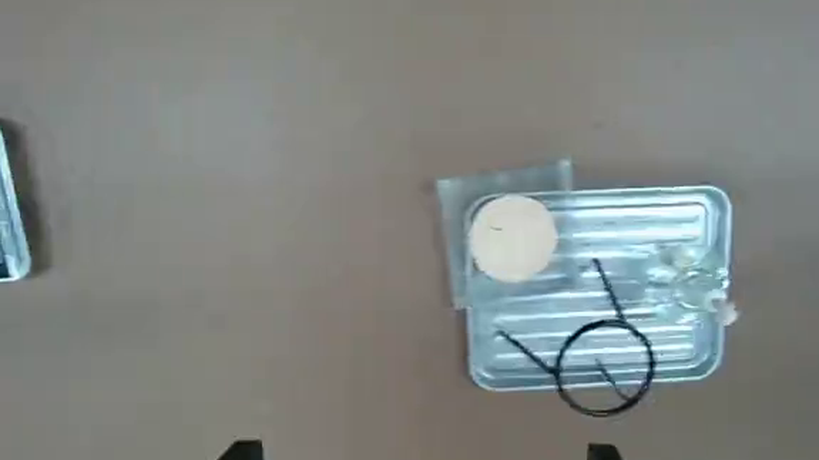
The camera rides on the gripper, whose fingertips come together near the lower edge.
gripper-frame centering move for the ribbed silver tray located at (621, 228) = right 6.3 in / up 1.8 in
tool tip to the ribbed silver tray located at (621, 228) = 16.9 in
